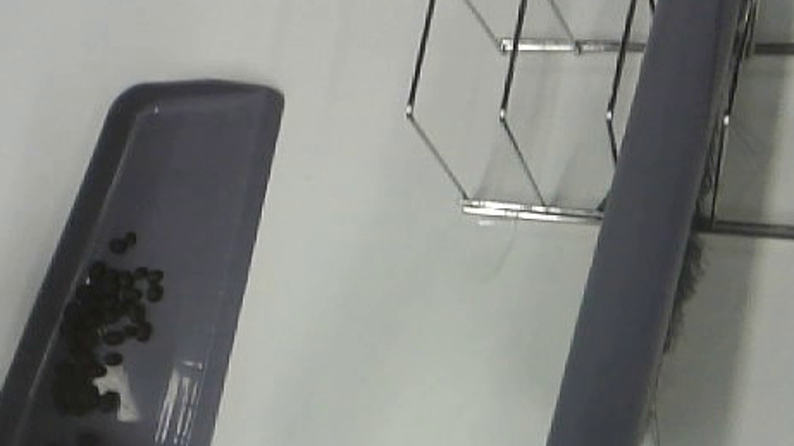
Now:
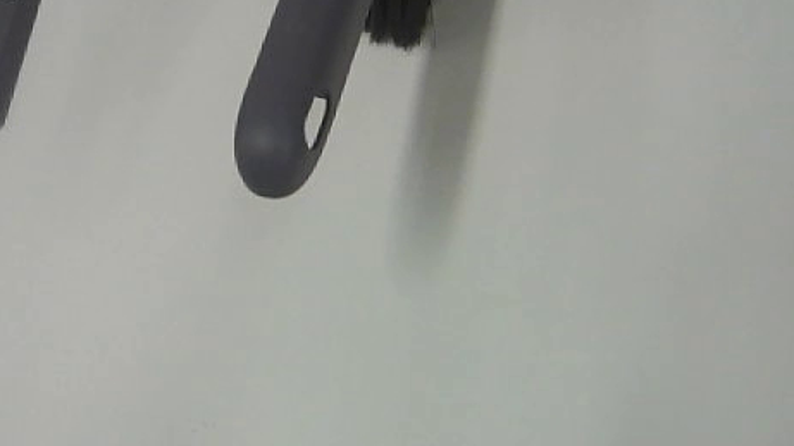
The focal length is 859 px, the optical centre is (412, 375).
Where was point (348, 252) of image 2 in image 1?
out of view
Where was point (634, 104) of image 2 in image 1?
out of view
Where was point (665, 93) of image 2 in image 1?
out of view
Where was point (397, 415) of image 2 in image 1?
out of view
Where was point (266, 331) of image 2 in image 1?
out of view
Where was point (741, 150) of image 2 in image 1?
out of view
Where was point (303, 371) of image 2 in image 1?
out of view
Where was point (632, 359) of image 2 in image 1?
out of view
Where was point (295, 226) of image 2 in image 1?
out of view
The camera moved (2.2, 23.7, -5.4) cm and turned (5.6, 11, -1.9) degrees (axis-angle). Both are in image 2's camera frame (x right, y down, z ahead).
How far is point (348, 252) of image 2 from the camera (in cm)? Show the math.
Same point in image 1: out of view, so can't triangulate
Depth ≈ 42.5 cm
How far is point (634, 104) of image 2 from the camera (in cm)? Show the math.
Same point in image 1: out of view, so can't triangulate
Depth ≈ 42.1 cm
